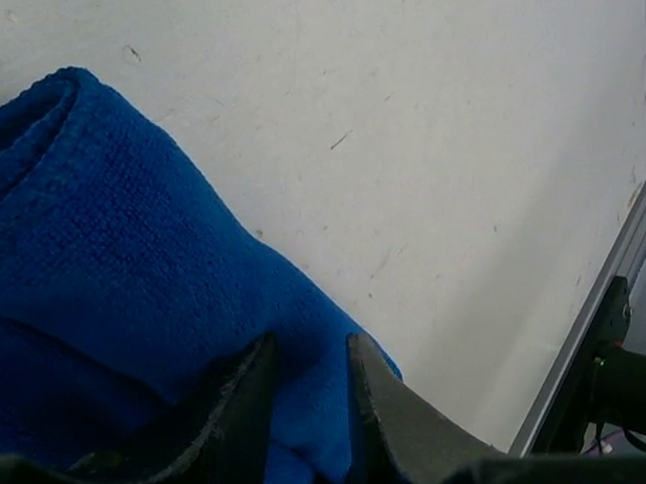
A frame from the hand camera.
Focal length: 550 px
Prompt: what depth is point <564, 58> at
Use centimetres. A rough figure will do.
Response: 35 cm

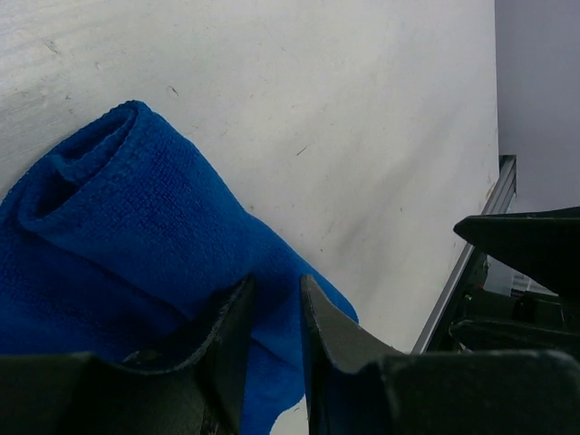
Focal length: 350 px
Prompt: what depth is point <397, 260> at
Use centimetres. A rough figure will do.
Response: 32 cm

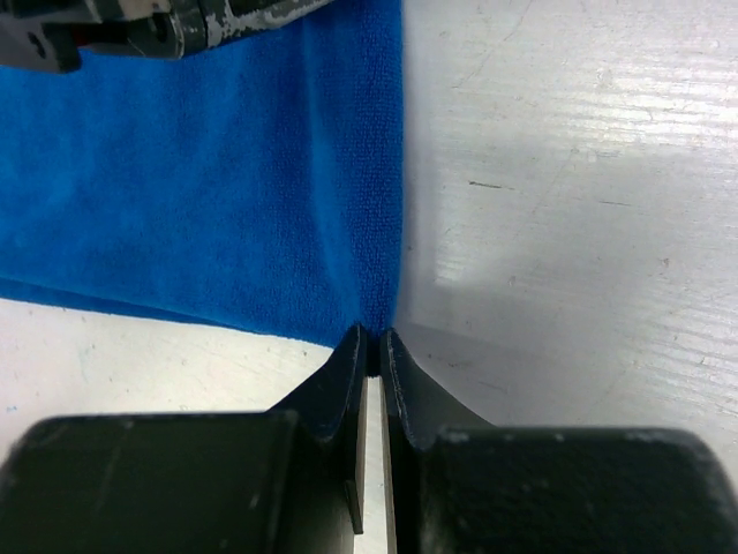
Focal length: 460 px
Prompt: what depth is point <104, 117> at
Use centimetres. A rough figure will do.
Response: 19 cm

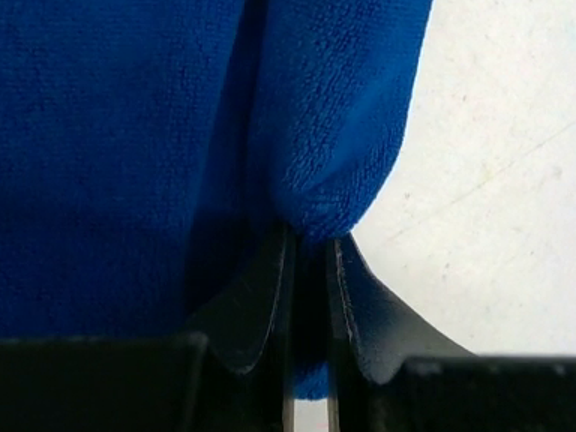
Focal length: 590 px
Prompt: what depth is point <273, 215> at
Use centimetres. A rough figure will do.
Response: 14 cm

